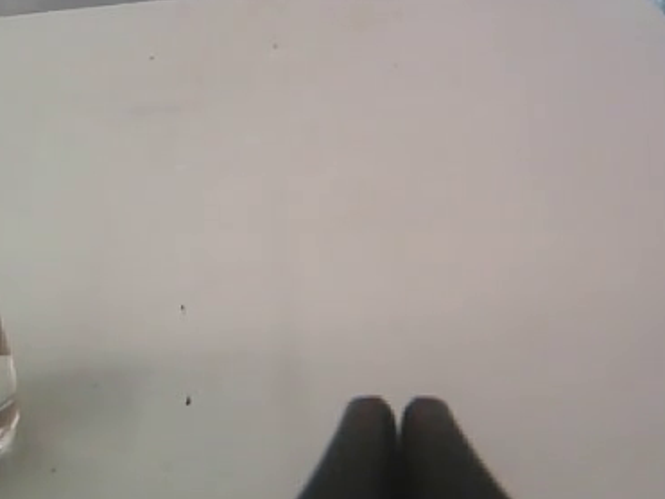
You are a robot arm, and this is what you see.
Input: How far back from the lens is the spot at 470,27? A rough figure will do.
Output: About 644 millimeters.
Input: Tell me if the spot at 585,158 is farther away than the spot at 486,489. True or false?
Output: True.
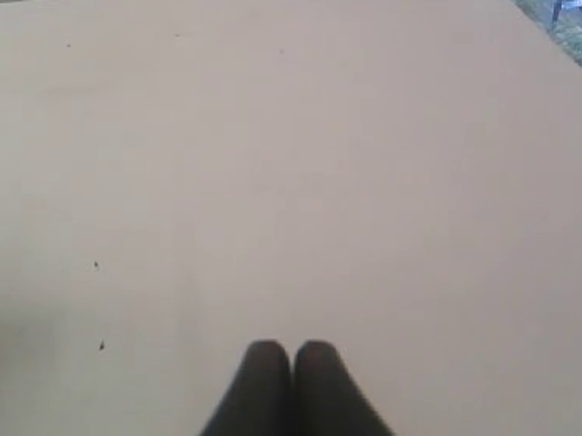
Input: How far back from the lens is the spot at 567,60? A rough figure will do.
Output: About 565 millimeters.
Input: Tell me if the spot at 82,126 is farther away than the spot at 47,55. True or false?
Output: False.
